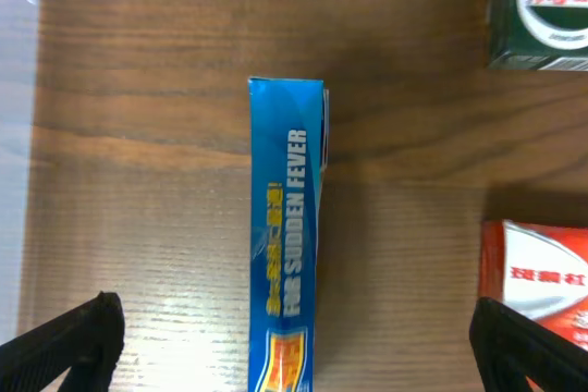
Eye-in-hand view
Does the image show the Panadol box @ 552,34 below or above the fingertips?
above
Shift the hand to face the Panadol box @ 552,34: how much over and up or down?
0.137 m to the right and 0.071 m up
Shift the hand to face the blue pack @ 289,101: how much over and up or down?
0.002 m to the left and 0.051 m up
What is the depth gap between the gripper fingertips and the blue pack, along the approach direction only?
0.044 m
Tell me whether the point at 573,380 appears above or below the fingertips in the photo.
below
